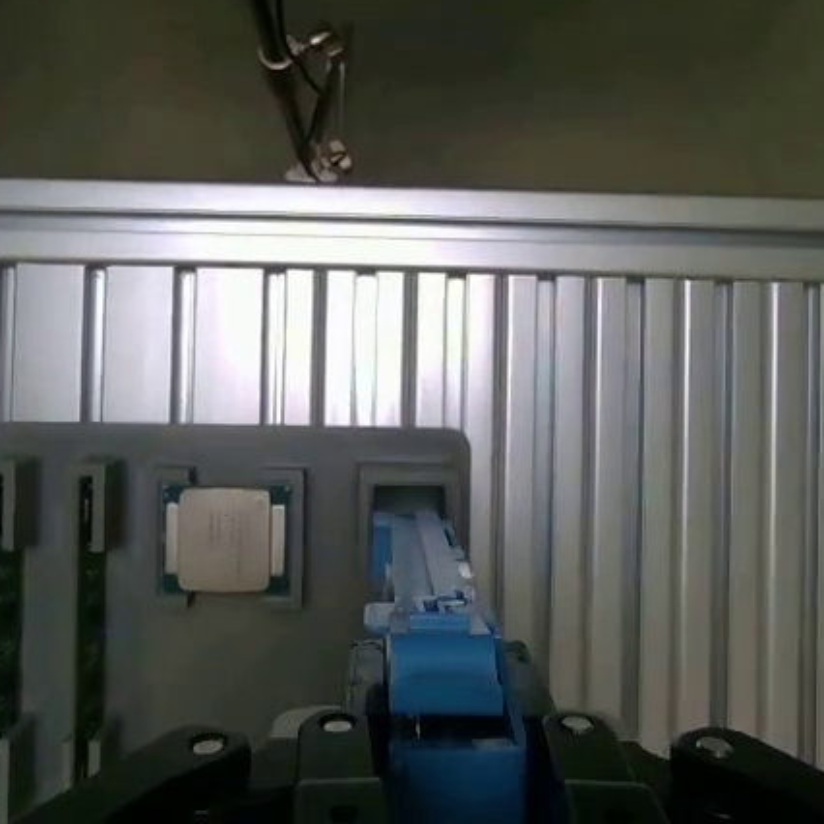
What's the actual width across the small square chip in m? 0.049 m
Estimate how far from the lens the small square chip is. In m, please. 0.307 m
